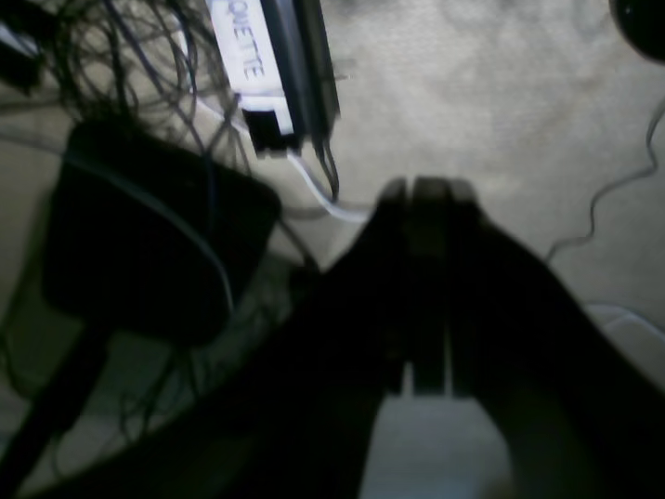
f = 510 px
sensor-to-point at <202, 53> distance (mm) = 664
farther one between the point at <40, 350> and the point at <417, 102> = point at <40, 350>
distance the point at <34, 139> to the point at <40, 350> (mm) = 446
the point at <34, 139> depth value (mm) = 765
line length the point at <161, 32> to the point at <417, 102> (mm) = 321
lens-to-point at <161, 32> distance (mm) = 652
farther from viewpoint the point at <9, 373> vs the point at <645, 126> = point at <9, 373>
